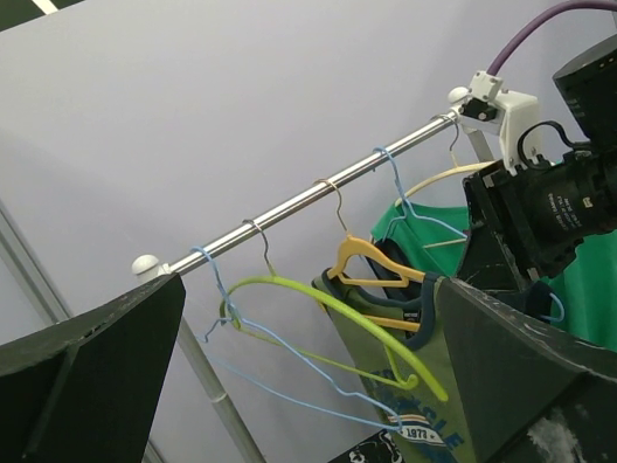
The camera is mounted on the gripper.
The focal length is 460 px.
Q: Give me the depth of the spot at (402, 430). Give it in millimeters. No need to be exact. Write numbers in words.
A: six hundred seventy-five millimetres
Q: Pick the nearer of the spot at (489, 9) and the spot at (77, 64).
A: the spot at (77, 64)
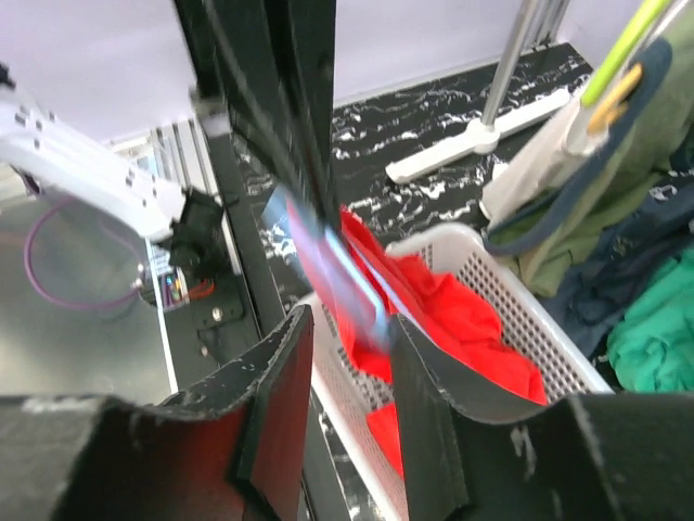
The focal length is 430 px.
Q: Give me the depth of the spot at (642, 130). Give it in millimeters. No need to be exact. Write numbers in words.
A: three hundred thirty-five millimetres
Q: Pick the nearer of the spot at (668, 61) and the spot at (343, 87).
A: the spot at (668, 61)
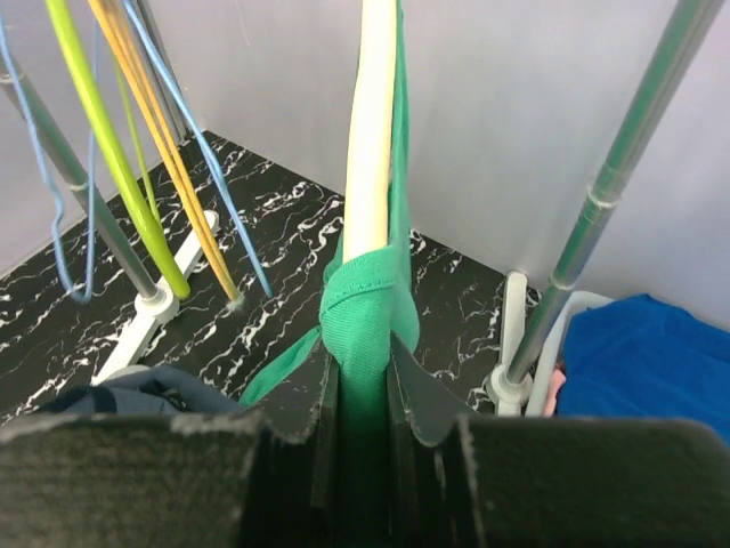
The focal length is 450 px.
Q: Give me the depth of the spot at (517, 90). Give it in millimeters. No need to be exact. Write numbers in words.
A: four hundred ninety-six millimetres
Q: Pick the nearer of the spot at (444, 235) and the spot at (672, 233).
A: the spot at (672, 233)
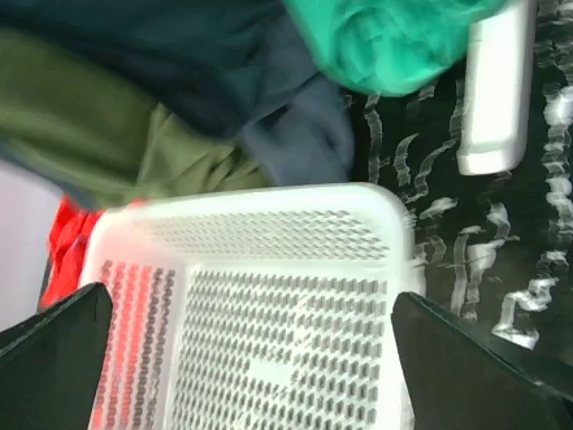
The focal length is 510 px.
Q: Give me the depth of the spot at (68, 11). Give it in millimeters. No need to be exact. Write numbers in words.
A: two hundred eighty-eight millimetres
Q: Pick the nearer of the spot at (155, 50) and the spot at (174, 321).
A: the spot at (155, 50)
